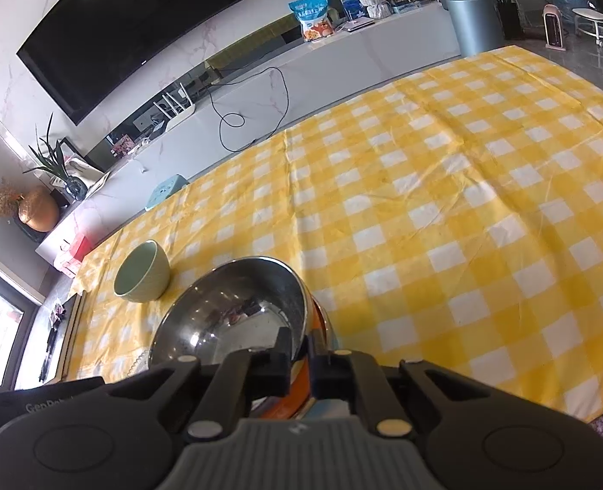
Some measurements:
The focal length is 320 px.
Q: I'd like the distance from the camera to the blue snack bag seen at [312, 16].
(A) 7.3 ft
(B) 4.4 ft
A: (B)
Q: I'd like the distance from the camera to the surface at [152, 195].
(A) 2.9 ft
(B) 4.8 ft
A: (B)
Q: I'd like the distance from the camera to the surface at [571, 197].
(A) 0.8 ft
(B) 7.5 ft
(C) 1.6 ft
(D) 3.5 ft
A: (A)
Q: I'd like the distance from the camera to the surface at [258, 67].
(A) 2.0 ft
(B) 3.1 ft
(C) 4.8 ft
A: (C)
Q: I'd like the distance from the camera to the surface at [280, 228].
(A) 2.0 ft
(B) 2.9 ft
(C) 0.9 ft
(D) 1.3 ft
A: (D)
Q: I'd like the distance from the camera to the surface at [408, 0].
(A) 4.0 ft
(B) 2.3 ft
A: (A)
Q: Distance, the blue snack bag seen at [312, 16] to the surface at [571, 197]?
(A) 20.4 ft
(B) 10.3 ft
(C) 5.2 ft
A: (C)
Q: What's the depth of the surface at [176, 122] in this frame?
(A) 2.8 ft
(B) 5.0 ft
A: (B)
